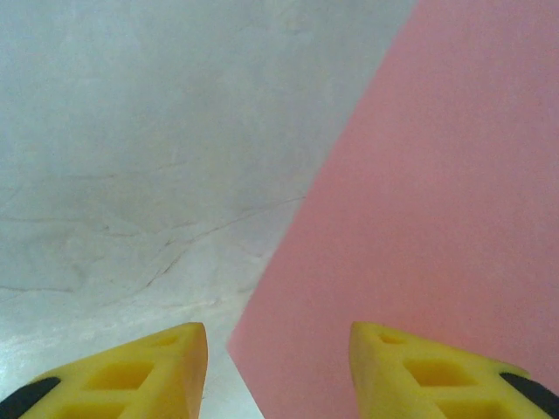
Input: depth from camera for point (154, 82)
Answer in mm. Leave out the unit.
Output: 128
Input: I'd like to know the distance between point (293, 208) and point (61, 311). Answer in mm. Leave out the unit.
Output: 112
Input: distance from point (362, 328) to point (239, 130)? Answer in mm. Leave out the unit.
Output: 102
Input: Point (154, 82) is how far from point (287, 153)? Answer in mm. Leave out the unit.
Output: 71
